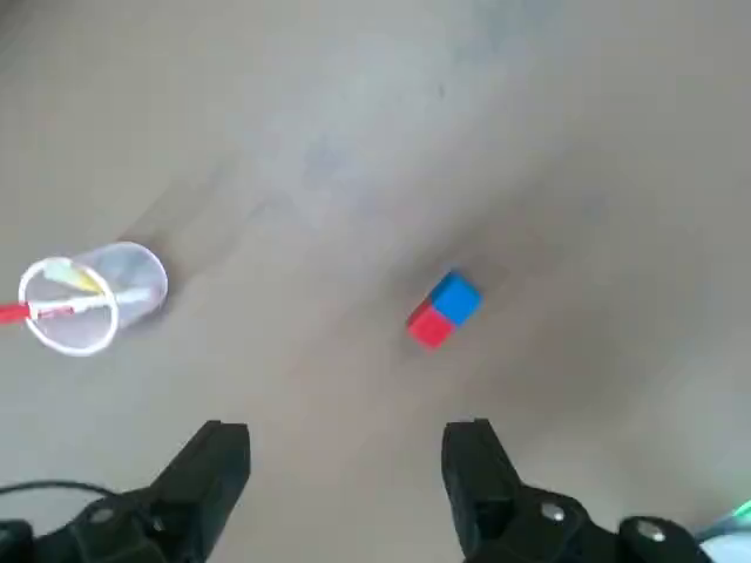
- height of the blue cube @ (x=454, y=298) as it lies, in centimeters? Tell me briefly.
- It's 4.0 centimetres tall.
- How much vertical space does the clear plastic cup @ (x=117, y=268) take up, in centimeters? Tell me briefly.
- Its top is 7.8 centimetres up.
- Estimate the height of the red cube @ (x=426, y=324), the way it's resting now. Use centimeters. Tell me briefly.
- I'd say 4.1 centimetres.
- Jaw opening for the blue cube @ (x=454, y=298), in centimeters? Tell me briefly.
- Something like 4.2 centimetres.
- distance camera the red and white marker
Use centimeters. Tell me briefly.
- Looks like 41.0 centimetres.
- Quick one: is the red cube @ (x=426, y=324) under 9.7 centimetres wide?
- yes
